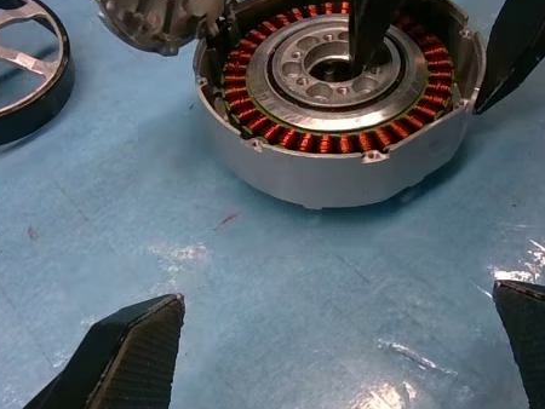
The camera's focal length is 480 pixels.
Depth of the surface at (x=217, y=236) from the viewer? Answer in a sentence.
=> That's 15.0 cm.
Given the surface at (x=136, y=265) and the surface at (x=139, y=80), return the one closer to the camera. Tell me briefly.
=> Going with the surface at (x=136, y=265).
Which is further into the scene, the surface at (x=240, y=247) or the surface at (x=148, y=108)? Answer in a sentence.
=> The surface at (x=148, y=108) sits farther back.
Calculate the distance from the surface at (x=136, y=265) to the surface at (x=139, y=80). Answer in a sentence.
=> That's roughly 8.2 cm.
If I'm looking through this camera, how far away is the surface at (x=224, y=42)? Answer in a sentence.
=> It's about 16.2 cm away.
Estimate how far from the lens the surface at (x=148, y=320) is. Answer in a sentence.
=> It's about 8.4 cm away.
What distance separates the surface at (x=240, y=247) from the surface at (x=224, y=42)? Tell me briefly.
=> Around 6.8 cm, point to point.
